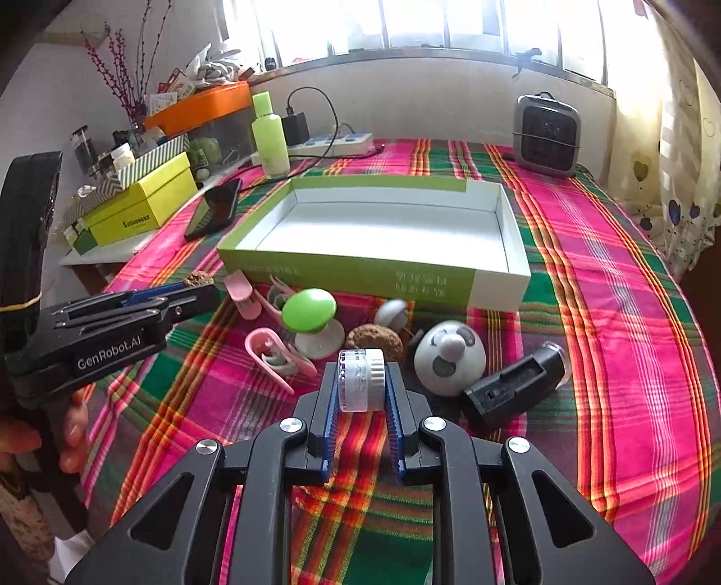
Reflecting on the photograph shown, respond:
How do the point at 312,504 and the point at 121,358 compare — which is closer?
the point at 121,358

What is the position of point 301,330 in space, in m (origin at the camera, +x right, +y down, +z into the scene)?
(-0.031, 0.016, 0.151)

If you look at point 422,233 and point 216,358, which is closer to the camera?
point 216,358

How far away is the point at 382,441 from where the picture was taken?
0.129 meters

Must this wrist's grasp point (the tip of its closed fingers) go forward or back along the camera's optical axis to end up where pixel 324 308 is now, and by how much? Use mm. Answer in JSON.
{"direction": "forward", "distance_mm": 30}

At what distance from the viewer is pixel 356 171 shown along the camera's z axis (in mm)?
374

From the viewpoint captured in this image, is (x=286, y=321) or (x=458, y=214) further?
(x=458, y=214)

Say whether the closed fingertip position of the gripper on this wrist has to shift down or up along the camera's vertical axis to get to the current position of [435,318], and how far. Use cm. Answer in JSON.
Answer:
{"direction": "up", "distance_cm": 2.5}

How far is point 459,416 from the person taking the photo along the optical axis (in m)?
0.132

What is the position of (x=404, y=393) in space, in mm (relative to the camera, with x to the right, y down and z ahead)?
(17, 33, 95)

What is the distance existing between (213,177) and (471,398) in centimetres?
66.7

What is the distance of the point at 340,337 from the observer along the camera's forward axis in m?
0.176

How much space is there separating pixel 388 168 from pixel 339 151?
0.129 metres

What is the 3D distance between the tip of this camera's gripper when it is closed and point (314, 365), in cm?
4.7

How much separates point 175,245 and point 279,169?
0.694 ft

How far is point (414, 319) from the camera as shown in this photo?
18.1cm

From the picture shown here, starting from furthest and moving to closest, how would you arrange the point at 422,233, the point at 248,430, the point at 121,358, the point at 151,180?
the point at 151,180, the point at 422,233, the point at 248,430, the point at 121,358

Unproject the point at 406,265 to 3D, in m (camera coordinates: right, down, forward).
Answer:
(0.030, -0.023, 0.169)

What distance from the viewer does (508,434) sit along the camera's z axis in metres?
0.118

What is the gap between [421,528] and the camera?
0.308 feet

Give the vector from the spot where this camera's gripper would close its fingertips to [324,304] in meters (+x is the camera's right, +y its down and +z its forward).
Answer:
(-0.021, -0.035, 0.032)

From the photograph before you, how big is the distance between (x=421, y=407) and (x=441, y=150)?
1.582ft

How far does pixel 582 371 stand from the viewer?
13.0 centimetres

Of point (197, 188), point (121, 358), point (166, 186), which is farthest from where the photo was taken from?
point (197, 188)

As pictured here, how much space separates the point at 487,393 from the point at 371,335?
6.6cm

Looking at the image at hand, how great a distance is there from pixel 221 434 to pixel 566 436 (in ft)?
0.655

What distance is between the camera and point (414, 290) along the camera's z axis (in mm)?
183
